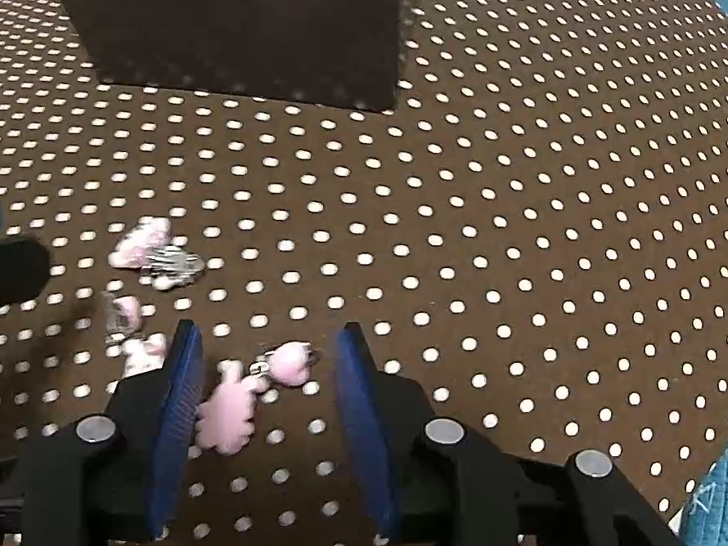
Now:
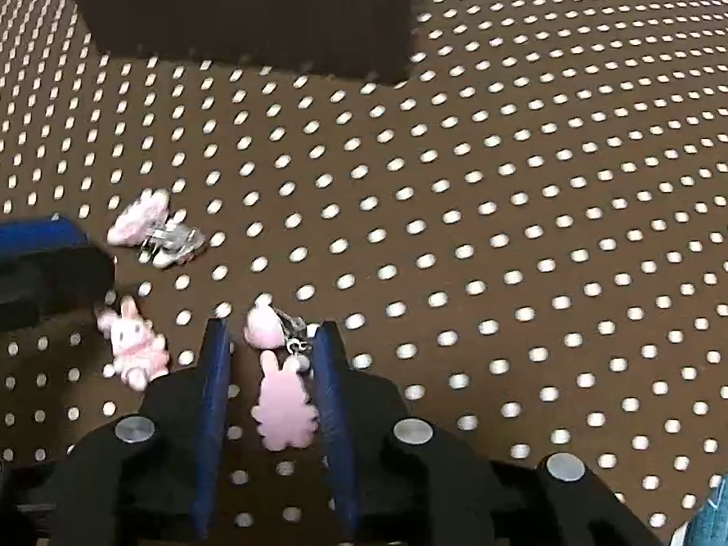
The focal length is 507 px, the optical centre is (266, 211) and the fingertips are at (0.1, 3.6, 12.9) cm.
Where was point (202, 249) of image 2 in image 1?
[201, 273]
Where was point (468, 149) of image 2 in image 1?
[454, 173]
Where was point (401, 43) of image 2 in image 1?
[389, 72]
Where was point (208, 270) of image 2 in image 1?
[206, 292]
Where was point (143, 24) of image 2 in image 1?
[141, 52]
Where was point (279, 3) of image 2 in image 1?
[272, 37]
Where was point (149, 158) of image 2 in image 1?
[149, 185]
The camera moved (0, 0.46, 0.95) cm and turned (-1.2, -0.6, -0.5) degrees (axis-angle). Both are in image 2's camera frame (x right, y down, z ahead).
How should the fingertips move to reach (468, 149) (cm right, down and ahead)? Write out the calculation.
In image 1: (454, 173)
Lens distortion: too large to triangulate
Depth by eye ≈ 15.8 cm
Right of the camera ≈ 6.7 cm
Down from the camera ≈ -2.1 cm
From the fingertips = (right, down, depth) - fingertips = (6.7, -2.1, 15.8) - (0.1, 3.6, 12.9) = (6.6, -5.7, 2.9) cm
Between the fingers? no
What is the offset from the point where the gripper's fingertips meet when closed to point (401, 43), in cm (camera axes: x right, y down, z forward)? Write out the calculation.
In image 1: (389, 72)
Lens distortion: too large to triangulate
Depth by eye ≈ 16.2 cm
Right of the camera ≈ 4.6 cm
Down from the camera ≈ -5.7 cm
From the fingertips = (right, down, depth) - fingertips = (4.6, -5.7, 16.2) - (0.1, 3.6, 12.9) = (4.5, -9.3, 3.3) cm
Between the fingers? no
